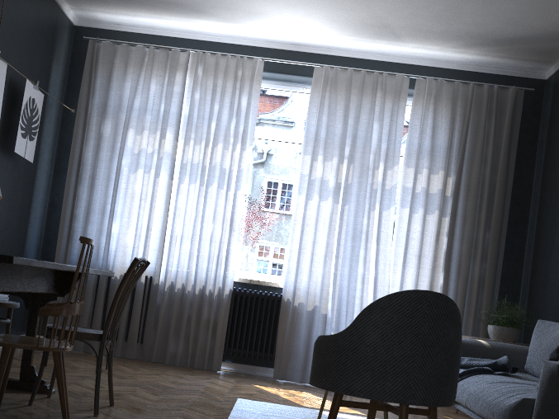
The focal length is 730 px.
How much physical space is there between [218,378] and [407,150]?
2.55 m

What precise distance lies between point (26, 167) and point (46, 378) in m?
2.17

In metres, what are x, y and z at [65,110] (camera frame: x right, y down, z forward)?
(-1.97, -0.91, 6.72)

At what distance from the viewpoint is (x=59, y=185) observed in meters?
6.64

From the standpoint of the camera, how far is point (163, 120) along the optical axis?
6.49m

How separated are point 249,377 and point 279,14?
3.03 metres

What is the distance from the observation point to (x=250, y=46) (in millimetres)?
6776

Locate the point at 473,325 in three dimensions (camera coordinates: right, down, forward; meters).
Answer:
(1.64, 0.98, 6.22)

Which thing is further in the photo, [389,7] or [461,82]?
[461,82]

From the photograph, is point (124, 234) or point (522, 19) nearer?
point (522, 19)

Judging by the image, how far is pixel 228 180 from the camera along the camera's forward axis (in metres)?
6.40

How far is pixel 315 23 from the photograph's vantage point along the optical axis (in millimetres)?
6204

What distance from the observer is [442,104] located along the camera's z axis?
21.3ft

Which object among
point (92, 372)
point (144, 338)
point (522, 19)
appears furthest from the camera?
point (144, 338)

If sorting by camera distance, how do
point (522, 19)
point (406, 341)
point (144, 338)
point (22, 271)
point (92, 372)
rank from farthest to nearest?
point (144, 338)
point (522, 19)
point (92, 372)
point (22, 271)
point (406, 341)

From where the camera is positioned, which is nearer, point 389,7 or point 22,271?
point 22,271

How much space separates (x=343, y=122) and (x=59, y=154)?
259cm

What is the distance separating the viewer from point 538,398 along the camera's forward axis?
3125mm

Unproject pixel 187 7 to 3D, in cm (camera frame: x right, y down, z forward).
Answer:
(-77, -168, 620)

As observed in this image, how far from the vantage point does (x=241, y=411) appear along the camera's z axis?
14.0 feet

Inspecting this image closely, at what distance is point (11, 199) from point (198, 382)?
2.10m

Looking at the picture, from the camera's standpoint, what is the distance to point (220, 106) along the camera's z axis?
21.3 ft

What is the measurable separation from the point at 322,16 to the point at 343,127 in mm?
968
